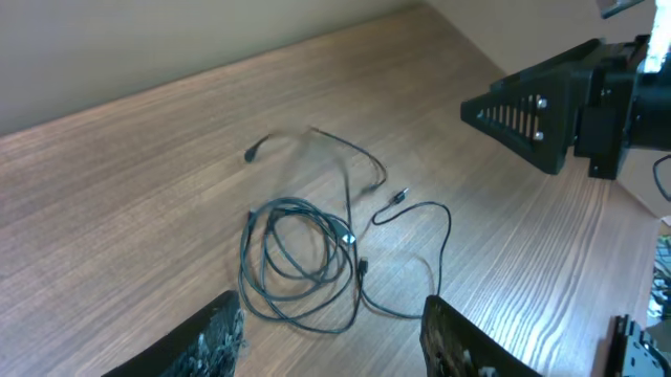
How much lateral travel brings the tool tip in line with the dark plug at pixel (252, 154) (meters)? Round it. I'd say 0.11 m to the left.
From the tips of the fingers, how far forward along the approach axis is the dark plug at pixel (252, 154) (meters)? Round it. Still 0.37 m.
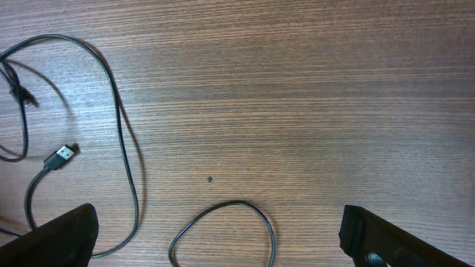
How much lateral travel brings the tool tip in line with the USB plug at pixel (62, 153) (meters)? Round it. I'd say 0.16 m to the left.
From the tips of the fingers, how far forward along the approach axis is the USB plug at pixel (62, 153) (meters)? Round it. Still 0.15 m.
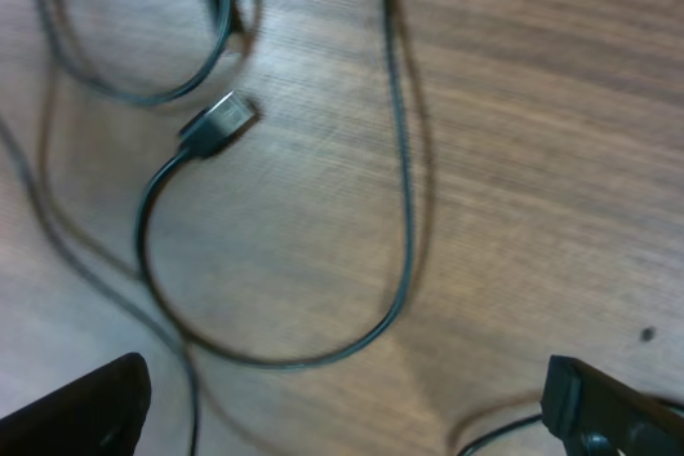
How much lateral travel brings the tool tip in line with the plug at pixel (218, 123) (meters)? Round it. I'd say 0.05 m to the left.
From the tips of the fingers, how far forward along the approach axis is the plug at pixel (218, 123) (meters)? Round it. Still 0.10 m.
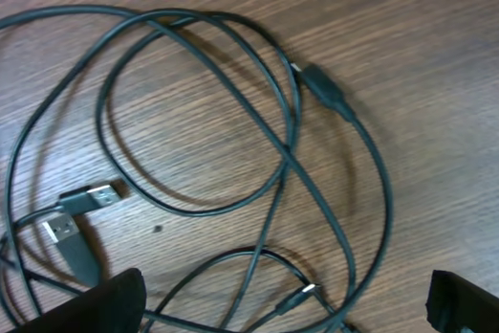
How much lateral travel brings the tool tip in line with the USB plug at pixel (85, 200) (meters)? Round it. I'd say 0.11 m to the left.
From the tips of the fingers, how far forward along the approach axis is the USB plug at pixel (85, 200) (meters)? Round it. Still 0.07 m.
